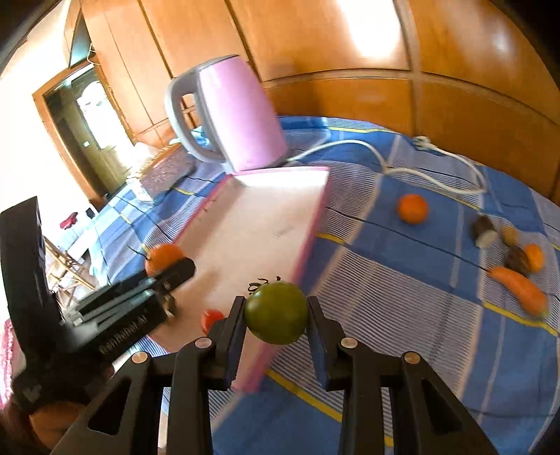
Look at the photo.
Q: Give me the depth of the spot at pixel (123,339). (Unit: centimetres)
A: It's 7.9cm away.
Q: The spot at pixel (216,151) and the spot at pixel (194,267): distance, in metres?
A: Approximately 0.270m.
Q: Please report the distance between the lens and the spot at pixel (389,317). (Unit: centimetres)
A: Roughly 16.6cm from the viewpoint.
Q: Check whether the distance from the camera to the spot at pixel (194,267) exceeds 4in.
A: Yes.
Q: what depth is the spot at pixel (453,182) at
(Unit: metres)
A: Depth: 0.233m.
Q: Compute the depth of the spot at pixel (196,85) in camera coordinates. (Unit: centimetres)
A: Approximately 26.6cm.
